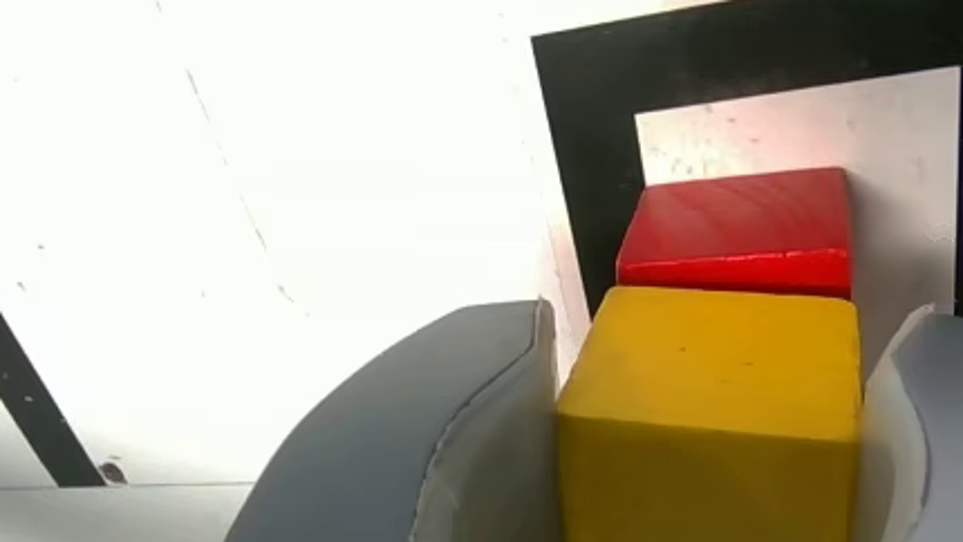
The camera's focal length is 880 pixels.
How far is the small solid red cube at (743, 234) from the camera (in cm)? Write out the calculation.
Actual span ≈ 3.9 cm
Opposite edges: (628, 234), (847, 234)
Span in pixels = 847 − 628 = 219 px
Depth = focal length × actual span / span in pixels = 880 × 3.9 / 219 = 15.7 cm
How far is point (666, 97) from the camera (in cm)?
17.3
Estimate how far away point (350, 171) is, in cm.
19.8
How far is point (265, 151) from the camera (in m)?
0.20
